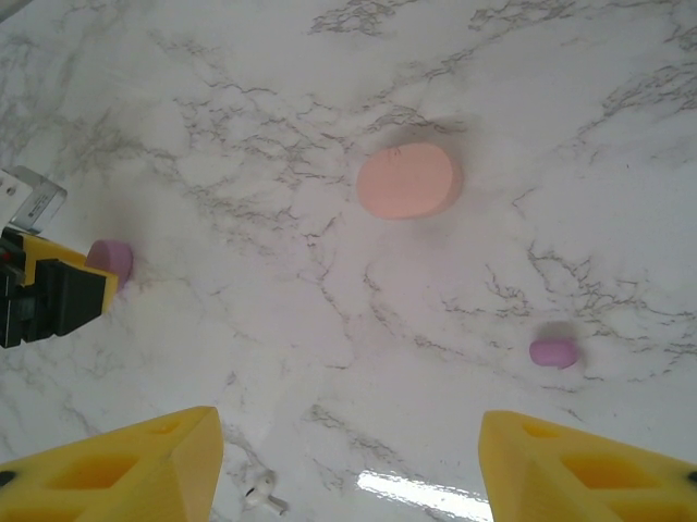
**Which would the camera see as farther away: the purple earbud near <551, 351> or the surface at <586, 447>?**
the purple earbud near <551, 351>

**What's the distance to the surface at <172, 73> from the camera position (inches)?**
about 15.1 inches

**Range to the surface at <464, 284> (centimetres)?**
about 24.6 centimetres

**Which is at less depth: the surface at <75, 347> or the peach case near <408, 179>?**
the peach case near <408, 179>

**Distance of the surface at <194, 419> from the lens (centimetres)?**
about 8.2 centimetres

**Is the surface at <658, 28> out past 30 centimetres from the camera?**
no

